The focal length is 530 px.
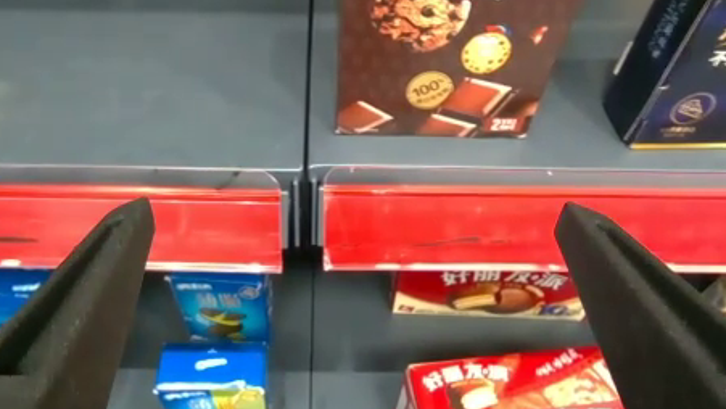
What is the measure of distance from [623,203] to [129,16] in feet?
0.945

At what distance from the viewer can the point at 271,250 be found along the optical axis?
24.2cm

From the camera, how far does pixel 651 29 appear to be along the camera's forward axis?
244 mm

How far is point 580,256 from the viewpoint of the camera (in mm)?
119

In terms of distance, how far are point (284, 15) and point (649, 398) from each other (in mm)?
288

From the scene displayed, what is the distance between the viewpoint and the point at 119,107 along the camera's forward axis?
25.7cm

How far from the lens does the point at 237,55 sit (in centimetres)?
29.1

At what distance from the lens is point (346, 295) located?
2.130ft

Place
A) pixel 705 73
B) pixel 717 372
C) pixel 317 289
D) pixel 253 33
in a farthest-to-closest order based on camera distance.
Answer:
pixel 317 289, pixel 253 33, pixel 705 73, pixel 717 372

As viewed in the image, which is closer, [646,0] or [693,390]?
[693,390]

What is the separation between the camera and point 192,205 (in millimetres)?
229

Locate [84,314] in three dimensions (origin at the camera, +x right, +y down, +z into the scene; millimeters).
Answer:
(-47, 18, 83)

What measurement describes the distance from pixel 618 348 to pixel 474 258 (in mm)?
146

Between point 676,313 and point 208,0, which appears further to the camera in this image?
point 208,0

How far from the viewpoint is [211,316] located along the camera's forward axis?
21.35 inches

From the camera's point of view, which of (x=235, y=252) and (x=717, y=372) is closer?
(x=717, y=372)

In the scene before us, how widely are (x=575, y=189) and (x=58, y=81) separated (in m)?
0.262

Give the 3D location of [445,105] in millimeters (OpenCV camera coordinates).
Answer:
(36, -44, 243)

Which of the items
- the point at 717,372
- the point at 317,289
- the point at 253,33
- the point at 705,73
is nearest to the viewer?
the point at 717,372

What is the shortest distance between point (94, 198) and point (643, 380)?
214mm

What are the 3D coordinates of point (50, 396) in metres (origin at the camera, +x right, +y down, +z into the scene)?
(-0.045, 0.028, 0.071)

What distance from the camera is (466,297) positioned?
2.038 ft

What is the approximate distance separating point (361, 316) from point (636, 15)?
1.382 ft
